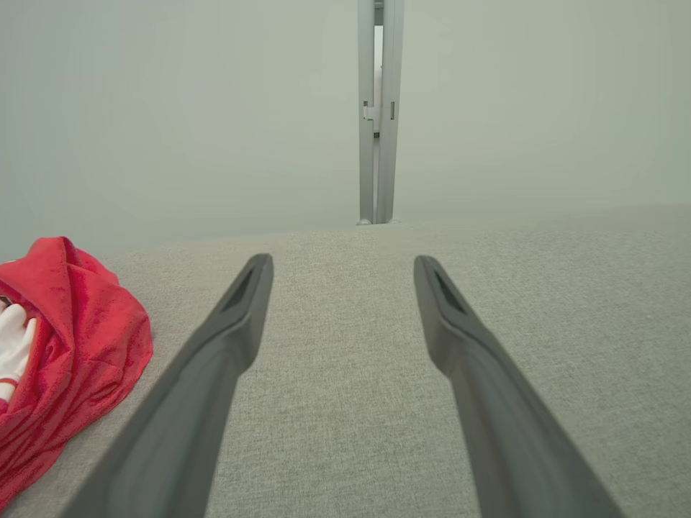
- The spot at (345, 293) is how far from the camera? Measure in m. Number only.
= 0.346
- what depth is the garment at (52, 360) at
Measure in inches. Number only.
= 8.3
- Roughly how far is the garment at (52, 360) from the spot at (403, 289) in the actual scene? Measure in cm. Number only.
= 28.0
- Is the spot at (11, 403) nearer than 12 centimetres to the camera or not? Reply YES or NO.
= NO
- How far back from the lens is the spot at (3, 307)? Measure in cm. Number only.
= 22.9
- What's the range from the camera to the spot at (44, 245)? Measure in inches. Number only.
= 9.9
